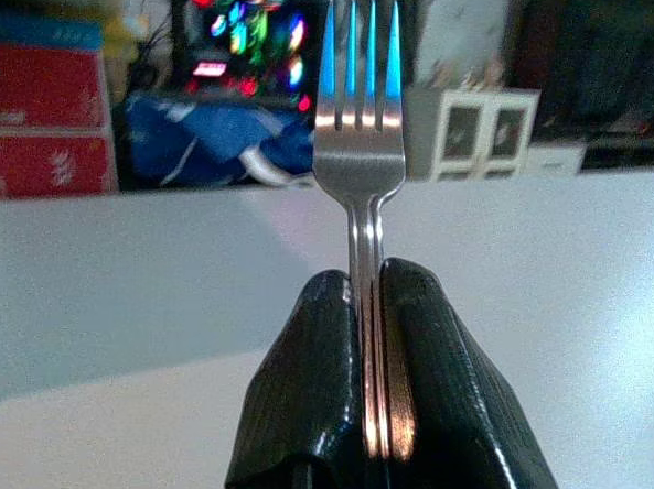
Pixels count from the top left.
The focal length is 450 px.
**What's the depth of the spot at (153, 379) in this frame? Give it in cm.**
27.0cm

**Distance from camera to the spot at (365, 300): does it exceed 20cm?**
no

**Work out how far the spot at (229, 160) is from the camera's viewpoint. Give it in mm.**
813mm

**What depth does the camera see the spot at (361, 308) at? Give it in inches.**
3.5in

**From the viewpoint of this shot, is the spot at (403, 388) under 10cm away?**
yes

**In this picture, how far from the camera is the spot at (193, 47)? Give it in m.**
1.047m

